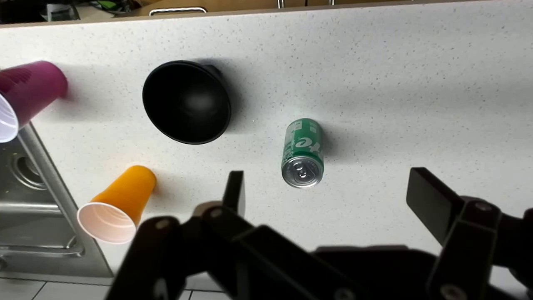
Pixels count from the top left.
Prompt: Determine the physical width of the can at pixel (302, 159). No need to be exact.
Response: The real-world width of the can at pixel (302, 159) is close to 5 cm.

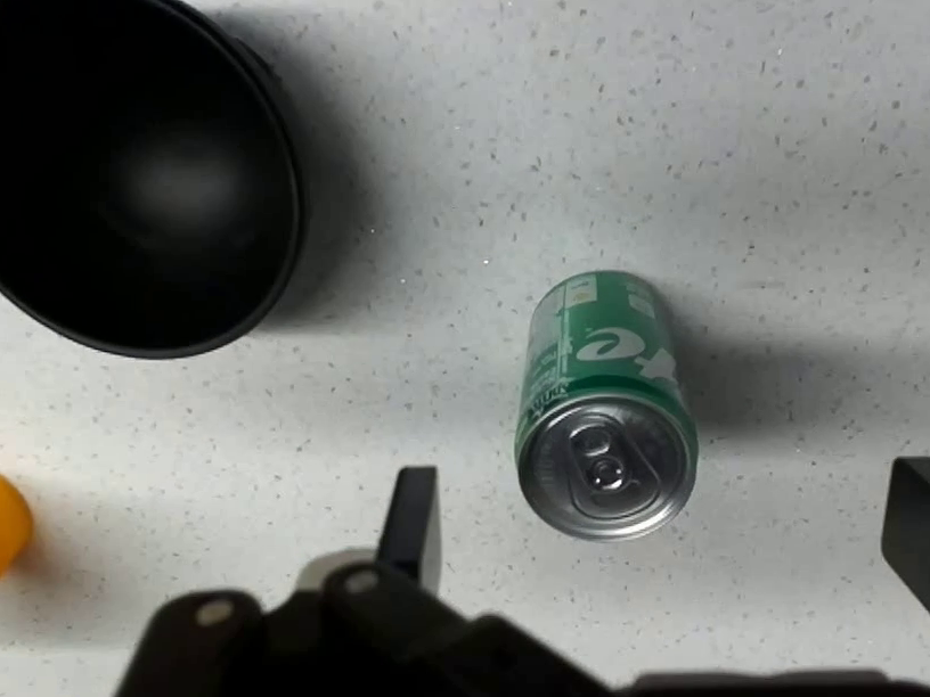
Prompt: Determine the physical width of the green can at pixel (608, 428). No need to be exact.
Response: The real-world width of the green can at pixel (608, 428) is close to 5 cm.

